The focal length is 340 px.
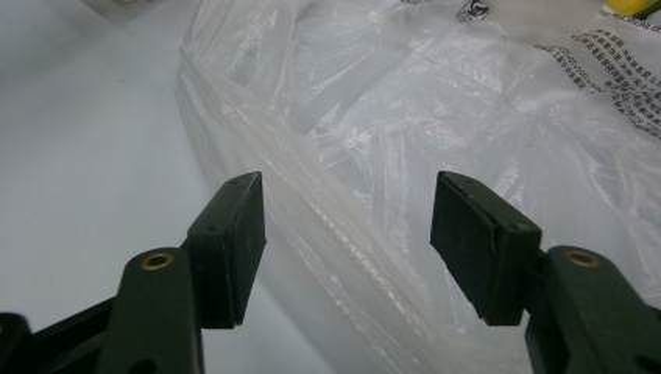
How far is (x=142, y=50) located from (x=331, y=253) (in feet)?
0.82

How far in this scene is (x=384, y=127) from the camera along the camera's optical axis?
19.2 centimetres

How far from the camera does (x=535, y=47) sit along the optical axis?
0.19 m

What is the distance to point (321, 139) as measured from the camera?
0.649 feet

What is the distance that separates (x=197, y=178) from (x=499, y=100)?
0.584ft

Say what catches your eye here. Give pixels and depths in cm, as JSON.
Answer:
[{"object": "plastic bag", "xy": [435, 117], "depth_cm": 18.6}]

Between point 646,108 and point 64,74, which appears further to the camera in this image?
point 64,74

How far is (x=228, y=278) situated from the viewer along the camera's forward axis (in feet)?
0.23

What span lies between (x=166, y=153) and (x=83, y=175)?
61 mm

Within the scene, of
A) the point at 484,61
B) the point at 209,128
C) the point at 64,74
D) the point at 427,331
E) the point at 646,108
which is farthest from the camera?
the point at 64,74

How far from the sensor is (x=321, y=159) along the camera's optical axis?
19.1cm

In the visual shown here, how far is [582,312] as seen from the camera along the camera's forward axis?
0.05 metres

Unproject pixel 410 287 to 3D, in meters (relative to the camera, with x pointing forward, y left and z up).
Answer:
(0.147, -0.035, -0.044)

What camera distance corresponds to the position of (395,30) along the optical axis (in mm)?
226

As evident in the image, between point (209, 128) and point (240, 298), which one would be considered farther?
point (209, 128)

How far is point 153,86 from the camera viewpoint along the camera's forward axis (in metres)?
0.26

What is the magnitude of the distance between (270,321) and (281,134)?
0.11 meters

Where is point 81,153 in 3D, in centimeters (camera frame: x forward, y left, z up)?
(23.8, 17.5, 2.3)
